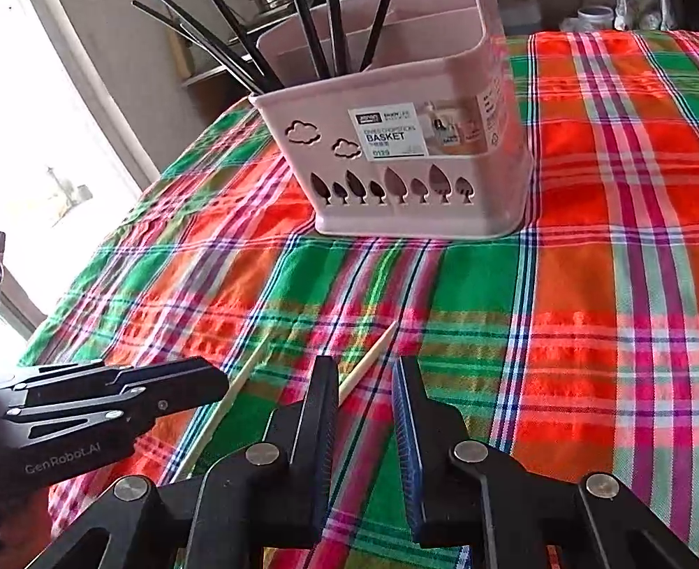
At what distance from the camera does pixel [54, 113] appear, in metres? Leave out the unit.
1.252
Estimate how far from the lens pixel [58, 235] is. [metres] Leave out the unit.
2.906
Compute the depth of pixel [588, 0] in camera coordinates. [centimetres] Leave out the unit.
106.7
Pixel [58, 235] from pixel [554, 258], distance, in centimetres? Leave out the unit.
368.5
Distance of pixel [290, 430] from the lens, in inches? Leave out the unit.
3.6
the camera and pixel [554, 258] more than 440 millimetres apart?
No
